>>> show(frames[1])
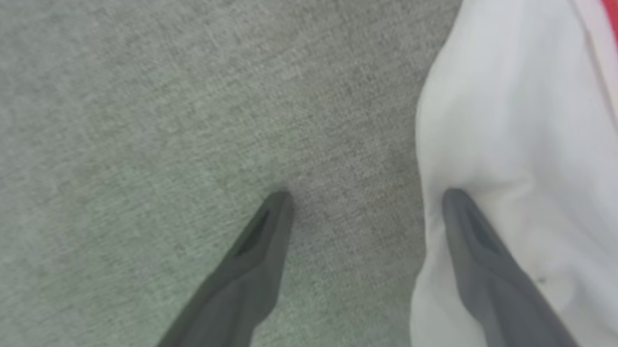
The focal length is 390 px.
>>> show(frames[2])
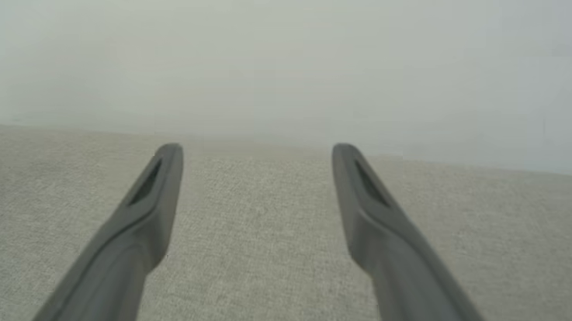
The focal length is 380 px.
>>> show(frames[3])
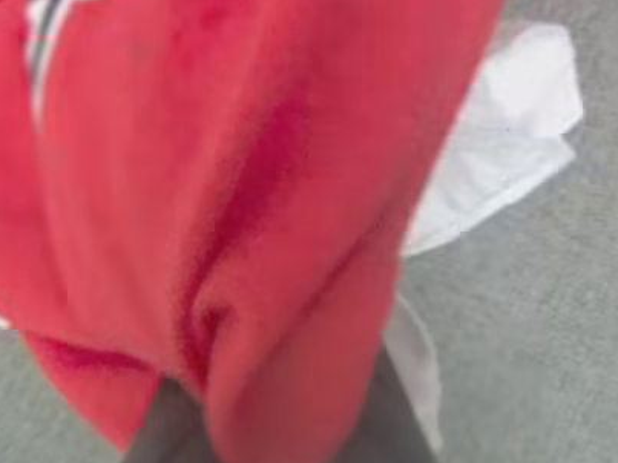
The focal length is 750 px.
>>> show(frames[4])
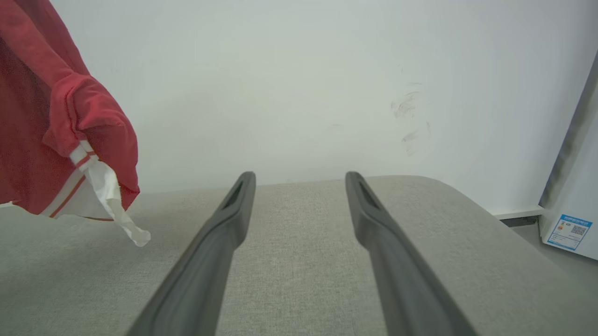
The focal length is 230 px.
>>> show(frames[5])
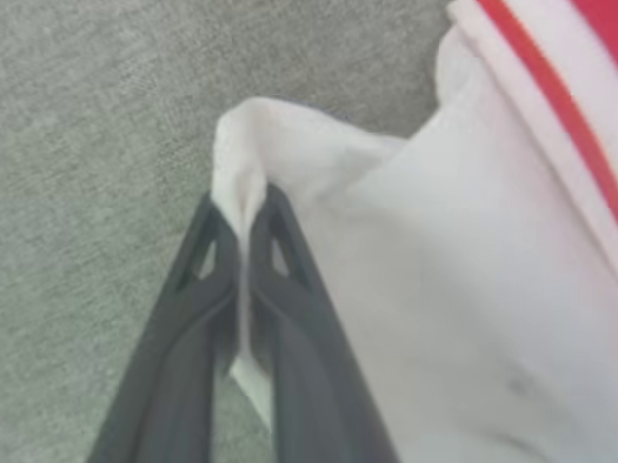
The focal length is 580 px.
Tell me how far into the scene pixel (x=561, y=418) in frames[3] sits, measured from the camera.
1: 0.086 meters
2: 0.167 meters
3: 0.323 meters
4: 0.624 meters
2
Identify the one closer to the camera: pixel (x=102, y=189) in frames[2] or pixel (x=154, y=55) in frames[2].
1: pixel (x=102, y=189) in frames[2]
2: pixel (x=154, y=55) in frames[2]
1
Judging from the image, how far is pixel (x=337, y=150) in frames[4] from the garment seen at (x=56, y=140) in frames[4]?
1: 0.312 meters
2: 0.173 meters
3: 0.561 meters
3
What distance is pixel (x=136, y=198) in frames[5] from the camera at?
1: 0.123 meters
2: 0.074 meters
1
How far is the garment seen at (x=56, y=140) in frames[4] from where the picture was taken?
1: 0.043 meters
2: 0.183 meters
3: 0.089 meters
2
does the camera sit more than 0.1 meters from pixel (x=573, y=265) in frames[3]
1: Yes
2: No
1
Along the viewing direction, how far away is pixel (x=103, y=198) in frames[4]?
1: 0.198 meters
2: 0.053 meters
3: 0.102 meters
1
